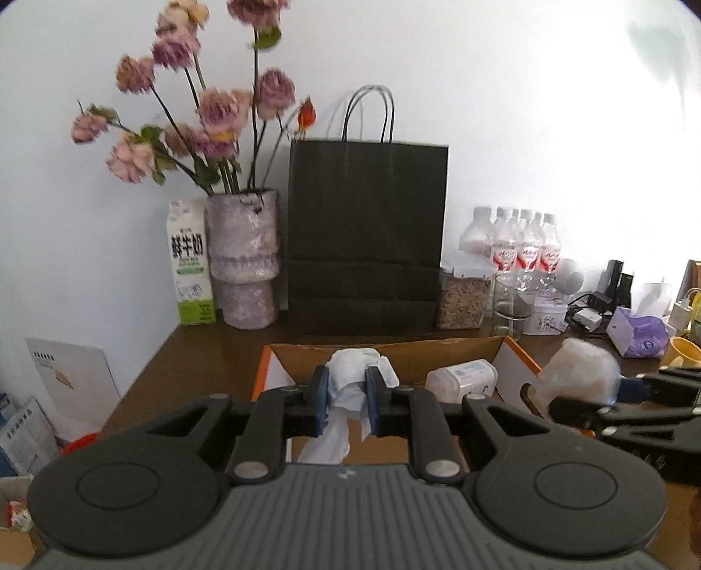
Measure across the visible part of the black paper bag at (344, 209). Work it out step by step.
Physical size ≈ 24.6 cm
Endpoints: (289, 207), (444, 215)
Size in pixels = √((444 - 289)² + (215 - 207)²) = 155 px
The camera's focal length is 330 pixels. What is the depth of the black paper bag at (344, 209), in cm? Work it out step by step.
Distance from the camera = focal length × physical size / size in pixels = 330 × 24.6 / 155 = 52.4 cm
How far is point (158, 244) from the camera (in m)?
0.617
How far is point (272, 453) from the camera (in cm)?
6.4
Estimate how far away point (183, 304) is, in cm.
55.8
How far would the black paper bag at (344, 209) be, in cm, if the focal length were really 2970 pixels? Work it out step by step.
Distance from the camera = focal length × physical size / size in pixels = 2970 × 24.6 / 155 = 471.4 cm
